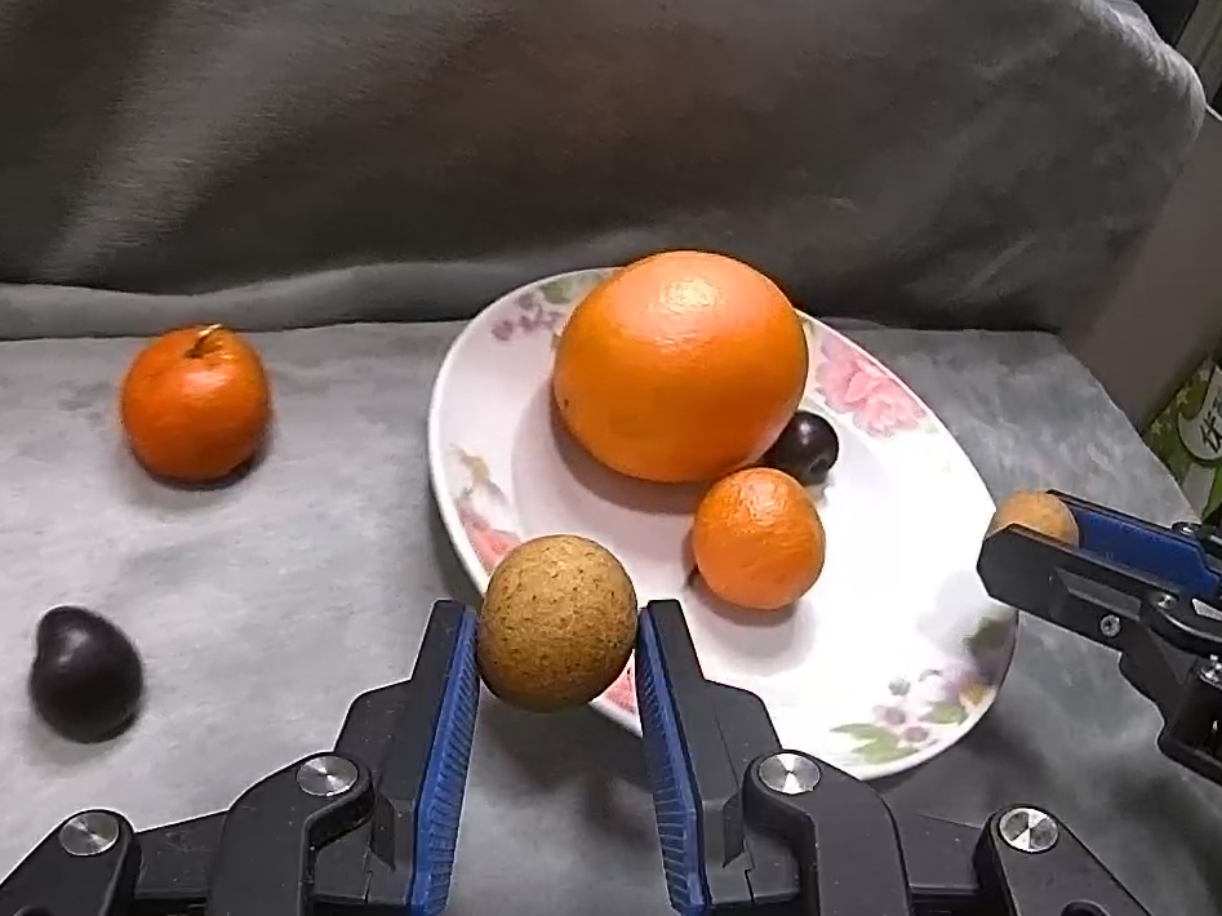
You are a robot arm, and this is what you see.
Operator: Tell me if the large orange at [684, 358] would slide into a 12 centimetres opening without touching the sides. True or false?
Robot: true
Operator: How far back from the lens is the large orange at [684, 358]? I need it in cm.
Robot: about 19.6 centimetres
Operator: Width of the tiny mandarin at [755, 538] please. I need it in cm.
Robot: about 3.5 centimetres
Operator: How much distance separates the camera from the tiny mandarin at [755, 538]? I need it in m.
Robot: about 0.192 metres
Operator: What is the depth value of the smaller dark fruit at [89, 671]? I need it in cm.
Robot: about 13.4 centimetres
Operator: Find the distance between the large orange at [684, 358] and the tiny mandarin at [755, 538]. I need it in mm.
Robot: about 48 millimetres
